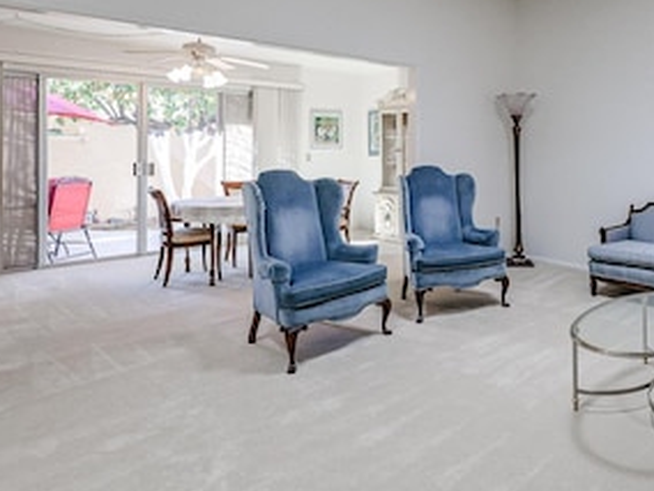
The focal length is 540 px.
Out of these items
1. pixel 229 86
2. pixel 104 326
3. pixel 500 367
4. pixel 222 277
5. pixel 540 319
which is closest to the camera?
pixel 500 367

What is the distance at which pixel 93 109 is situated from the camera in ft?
23.4

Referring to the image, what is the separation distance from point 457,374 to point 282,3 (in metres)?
3.01

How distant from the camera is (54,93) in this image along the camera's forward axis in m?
6.77

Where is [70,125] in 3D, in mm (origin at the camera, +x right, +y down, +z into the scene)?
(-2733, -1449, 7026)

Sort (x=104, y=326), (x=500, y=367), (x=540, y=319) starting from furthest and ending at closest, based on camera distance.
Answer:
(x=104, y=326) → (x=540, y=319) → (x=500, y=367)

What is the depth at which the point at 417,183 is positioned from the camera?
452 cm

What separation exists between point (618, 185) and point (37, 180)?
6023 millimetres

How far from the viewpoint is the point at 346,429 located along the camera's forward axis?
2.70m

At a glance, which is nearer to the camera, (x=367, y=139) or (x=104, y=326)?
(x=104, y=326)

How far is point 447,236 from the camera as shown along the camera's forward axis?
15.0 feet

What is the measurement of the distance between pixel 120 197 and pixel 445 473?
6.04m

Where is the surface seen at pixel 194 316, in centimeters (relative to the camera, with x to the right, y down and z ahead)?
(-88, 48, 466)

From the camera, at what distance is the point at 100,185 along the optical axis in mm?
7378

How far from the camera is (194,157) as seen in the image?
7.80 meters

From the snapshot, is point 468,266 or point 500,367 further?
point 468,266

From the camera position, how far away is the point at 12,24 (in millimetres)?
6116

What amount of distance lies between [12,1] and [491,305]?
366cm

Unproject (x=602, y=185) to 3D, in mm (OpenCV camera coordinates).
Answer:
(2741, -566, 4863)

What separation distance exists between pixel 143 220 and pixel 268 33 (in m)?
3.75

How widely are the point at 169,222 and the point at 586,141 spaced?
414cm

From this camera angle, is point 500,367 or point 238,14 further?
point 238,14

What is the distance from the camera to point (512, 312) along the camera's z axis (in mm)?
4076
